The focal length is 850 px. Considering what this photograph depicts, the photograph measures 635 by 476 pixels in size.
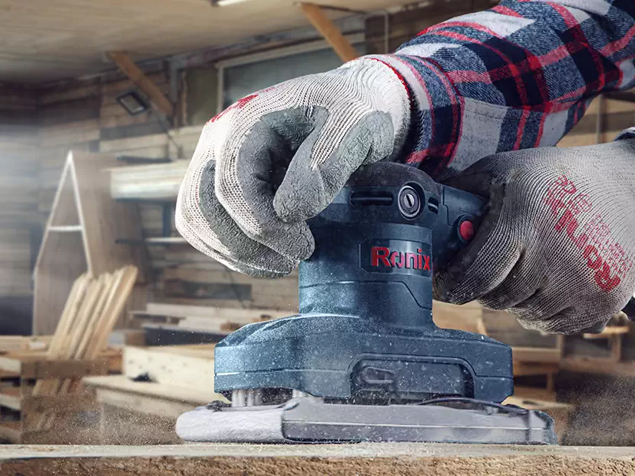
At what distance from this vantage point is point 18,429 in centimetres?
332

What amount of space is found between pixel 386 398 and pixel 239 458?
0.67ft

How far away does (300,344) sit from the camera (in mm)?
718

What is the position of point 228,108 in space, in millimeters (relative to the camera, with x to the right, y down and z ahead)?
(-78, -114, 746)

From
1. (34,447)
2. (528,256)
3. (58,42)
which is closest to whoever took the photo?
(34,447)

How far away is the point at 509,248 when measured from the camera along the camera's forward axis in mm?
905

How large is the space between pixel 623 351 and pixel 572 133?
0.99m

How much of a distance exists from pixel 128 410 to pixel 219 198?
2545 mm

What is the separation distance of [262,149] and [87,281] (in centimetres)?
448

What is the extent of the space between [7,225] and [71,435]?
18.8 ft

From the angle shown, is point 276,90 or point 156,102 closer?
point 276,90

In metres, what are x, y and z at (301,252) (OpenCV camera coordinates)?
(-0.01, 0.01, 0.75)

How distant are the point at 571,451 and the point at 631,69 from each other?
63 cm

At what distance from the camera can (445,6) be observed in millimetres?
4102

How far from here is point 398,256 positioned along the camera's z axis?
0.79 m

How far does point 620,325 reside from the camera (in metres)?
3.57

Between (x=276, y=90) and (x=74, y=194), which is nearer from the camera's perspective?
(x=276, y=90)

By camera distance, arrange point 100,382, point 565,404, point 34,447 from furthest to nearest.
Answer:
point 100,382, point 565,404, point 34,447

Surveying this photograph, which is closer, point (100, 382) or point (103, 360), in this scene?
point (100, 382)

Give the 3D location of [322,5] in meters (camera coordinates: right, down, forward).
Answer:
(0.03, -1.17, 4.26)

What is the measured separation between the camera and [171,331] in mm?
5018

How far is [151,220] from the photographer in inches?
229

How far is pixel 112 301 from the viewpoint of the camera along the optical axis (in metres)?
4.53
